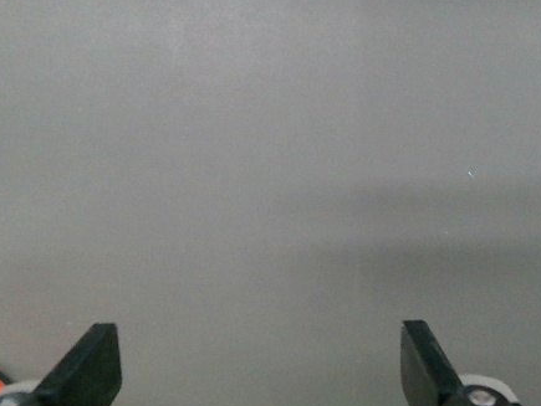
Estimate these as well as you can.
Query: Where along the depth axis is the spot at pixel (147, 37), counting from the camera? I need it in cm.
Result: 56
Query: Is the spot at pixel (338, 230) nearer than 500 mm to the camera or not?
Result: no
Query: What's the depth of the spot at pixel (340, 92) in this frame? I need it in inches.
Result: 22
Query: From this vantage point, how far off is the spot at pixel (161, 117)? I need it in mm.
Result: 579
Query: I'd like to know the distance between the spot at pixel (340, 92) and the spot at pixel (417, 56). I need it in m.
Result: 0.10
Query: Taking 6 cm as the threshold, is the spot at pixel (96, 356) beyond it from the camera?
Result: yes
